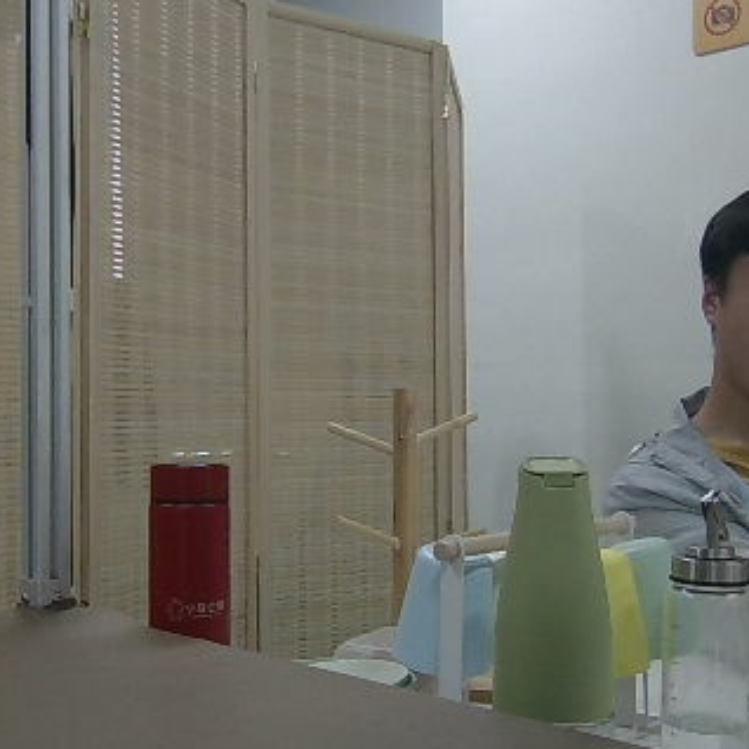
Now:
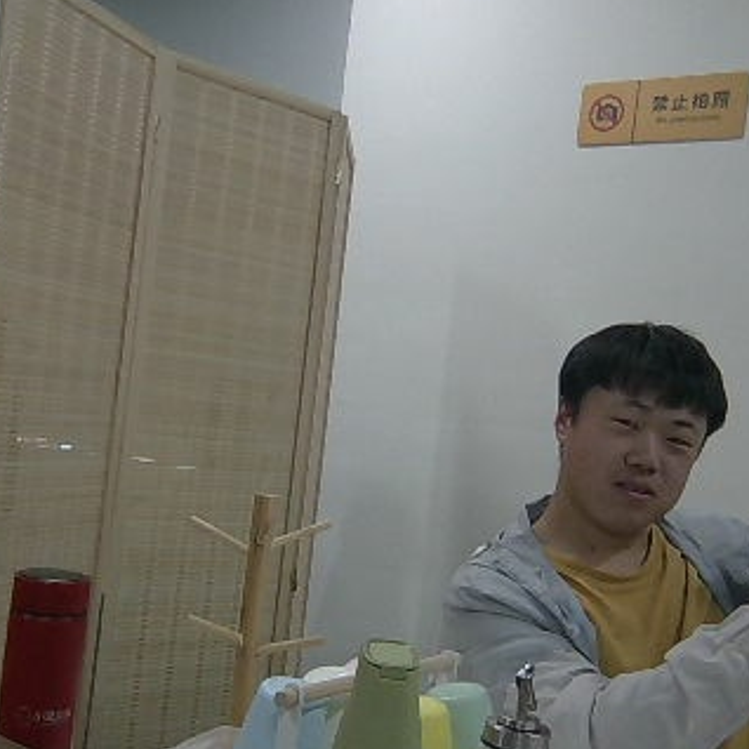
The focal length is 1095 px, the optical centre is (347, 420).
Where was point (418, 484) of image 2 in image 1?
[568, 433]
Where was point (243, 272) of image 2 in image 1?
[360, 215]
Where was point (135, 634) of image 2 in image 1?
[294, 594]
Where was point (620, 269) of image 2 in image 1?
out of view
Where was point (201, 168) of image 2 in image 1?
[305, 113]
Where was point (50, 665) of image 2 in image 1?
[197, 553]
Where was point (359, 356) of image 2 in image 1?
[491, 312]
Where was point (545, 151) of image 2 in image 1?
[661, 68]
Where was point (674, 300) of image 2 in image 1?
out of view
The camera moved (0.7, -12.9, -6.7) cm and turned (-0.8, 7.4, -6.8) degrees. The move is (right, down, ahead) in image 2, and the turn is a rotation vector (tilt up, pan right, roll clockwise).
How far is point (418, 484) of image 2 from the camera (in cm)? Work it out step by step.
Match in image 1: (568, 433)
Lens distortion: small
Corrected for the turn = (568, 433) rotated by (0.8, -7.4, 6.8) degrees = (422, 435)
Parallax in y = 435 - 484 = -49 px
Pixels from centre = 435 - 420 = 15 px
Depth = (focal length × move down - pixels from centre × move ahead) / parallax = (1095 × (-12.9) - 15 × (-6.7)) / (-49) = (-14125.5 - (-100.5)) / (-49) = -14025 / (-49) = 286.2 cm
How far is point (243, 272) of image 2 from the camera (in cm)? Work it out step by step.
Match in image 1: (360, 215)
Lens distortion: small
Corrected for the turn = (360, 215) rotated by (0.8, -7.4, 6.8) degrees = (244, 193)
Parallax in y = 193 - 272 = -79 px
Pixels from centre = 193 - 420 = -227 px
Depth = (focal length × move down - pixels from centre × move ahead) / parallax = (1095 × (-12.9) - (-227) × (-6.7)) / (-79) = (-14125.5 - 1520.9) / (-79) = -15646.4 / (-79) = 198.1 cm
